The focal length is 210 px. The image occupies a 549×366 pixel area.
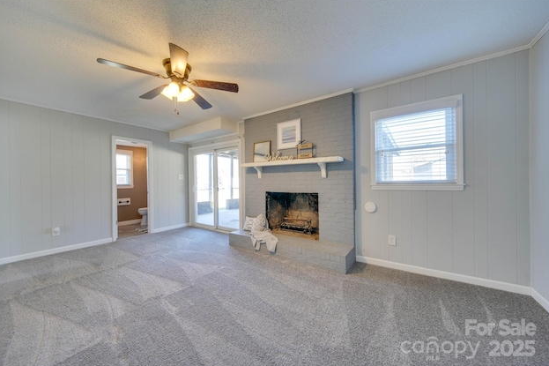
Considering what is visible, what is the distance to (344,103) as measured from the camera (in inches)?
121

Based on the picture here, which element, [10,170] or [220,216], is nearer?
[10,170]

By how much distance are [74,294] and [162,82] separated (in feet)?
8.58

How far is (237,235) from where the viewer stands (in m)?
3.73

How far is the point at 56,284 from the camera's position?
2.44m

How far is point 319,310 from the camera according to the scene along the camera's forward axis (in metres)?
1.92

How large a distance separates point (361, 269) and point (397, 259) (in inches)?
19.5

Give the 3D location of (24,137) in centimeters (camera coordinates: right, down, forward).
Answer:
(-395, -72, 328)

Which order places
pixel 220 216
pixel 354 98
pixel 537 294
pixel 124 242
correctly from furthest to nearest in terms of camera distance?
pixel 220 216
pixel 124 242
pixel 354 98
pixel 537 294

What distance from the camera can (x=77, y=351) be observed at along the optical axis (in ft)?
4.88

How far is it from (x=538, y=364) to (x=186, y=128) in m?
5.60

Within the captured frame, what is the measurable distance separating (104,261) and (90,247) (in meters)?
1.09

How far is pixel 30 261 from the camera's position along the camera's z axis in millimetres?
3175

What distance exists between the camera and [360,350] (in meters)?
1.48

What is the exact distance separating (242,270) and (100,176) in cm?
351

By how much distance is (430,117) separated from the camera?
8.37 feet

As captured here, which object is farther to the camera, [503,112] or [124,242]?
[124,242]

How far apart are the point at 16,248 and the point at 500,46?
677 cm

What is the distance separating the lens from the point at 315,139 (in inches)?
132

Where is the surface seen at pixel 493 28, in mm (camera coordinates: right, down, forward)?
(1912, -1349, 1823)

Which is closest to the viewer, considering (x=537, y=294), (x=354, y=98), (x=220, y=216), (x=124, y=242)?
(x=537, y=294)

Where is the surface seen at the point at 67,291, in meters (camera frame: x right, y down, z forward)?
(-2.27, 1.19, 2.28)

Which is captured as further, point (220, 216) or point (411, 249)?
point (220, 216)
